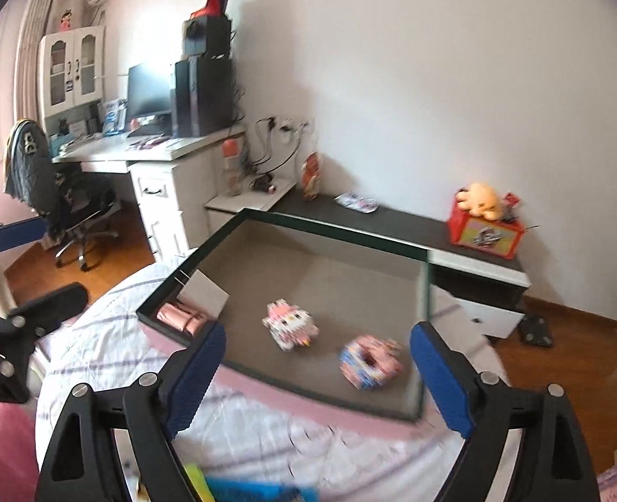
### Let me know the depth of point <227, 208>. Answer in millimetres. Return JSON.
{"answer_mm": 1133}

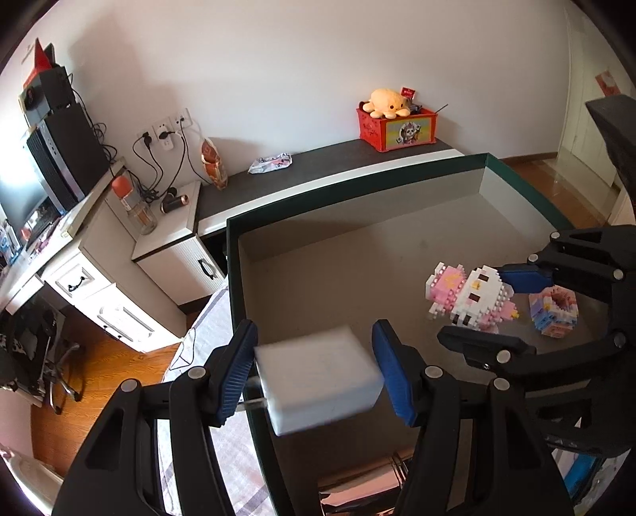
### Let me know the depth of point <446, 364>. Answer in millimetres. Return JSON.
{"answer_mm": 137}

